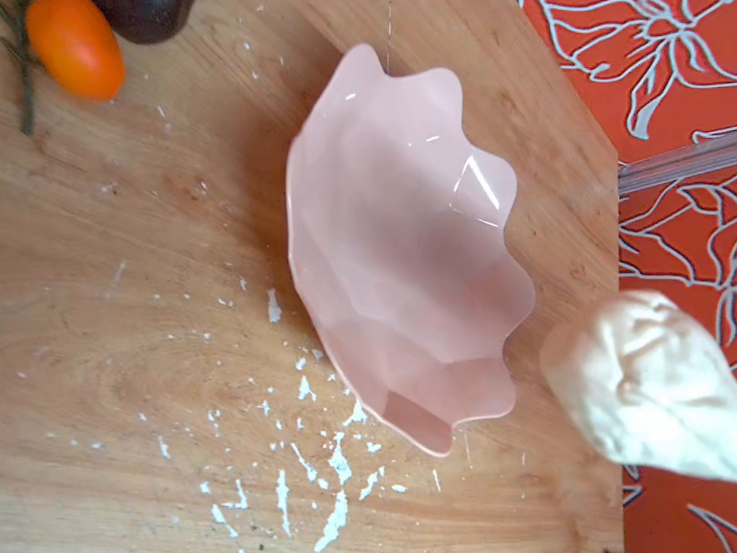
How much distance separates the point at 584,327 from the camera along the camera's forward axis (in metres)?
0.195

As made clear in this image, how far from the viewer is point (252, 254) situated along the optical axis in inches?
11.79

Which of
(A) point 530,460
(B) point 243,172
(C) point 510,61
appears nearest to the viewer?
(B) point 243,172

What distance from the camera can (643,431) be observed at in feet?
0.599

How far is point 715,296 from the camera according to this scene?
0.755 metres

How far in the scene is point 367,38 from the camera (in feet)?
1.354

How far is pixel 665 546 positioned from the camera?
0.686 meters

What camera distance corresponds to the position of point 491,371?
1.234ft

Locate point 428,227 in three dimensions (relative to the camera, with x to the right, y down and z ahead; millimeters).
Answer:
(50, -38, 412)

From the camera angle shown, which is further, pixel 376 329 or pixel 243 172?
pixel 376 329

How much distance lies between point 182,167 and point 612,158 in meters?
0.777

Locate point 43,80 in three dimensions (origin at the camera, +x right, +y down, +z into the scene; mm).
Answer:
(-154, -86, 231)

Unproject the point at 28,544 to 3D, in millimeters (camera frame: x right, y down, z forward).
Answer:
(-145, 107, 196)

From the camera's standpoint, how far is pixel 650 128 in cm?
80.9

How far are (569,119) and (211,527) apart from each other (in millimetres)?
688

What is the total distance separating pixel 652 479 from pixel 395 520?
56.8 centimetres

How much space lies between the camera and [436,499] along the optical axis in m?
0.389

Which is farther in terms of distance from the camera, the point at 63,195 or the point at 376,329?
the point at 376,329

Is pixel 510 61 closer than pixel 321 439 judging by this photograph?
No

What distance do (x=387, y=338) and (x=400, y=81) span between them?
0.173m

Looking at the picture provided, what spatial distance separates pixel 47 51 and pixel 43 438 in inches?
6.13

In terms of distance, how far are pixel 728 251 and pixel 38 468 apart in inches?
35.79

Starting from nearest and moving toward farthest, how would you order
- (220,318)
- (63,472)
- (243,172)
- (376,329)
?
(63,472) < (220,318) < (243,172) < (376,329)
